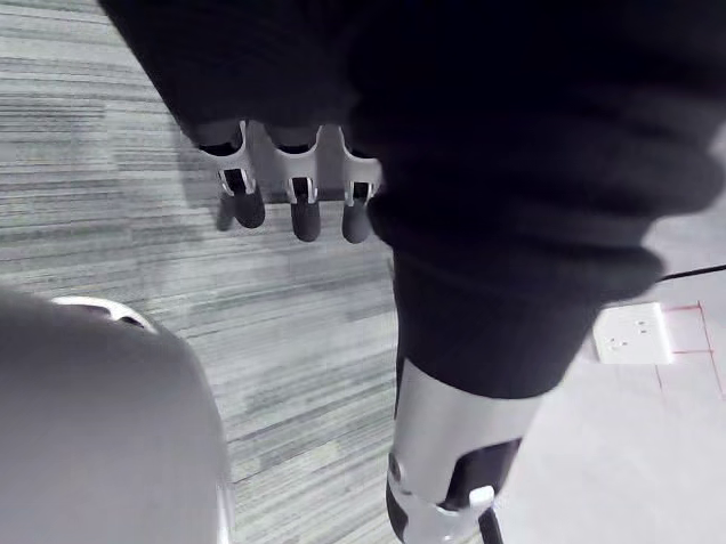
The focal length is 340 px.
Prompt: does the camera sit more than 78 centimeters from the spot at (193, 293)
(Y/N)
Response: N

Prompt: Under 83 centimeters from the camera, the spot at (698, 340)? (Y/N)
Response: Y

Prompt: Find the depth of the spot at (235, 400). In centimetres, please. Leave out the unit.
Response: 55.3

Prompt: How much distance separates the camera from the spot at (541, 386) in centimetres? Leave out the unit.
Response: 6.3

Prompt: Which is farther away in this picture, the spot at (598, 226) or the spot at (526, 446)?
Response: spot at (526, 446)

Prompt: What's the depth to the spot at (169, 122) in centimetres? Leave out the unit.
Response: 57.2

Prompt: The spot at (598, 226) to the spot at (193, 293), how far in centimetres? Leave out the unit.
Response: 58.5

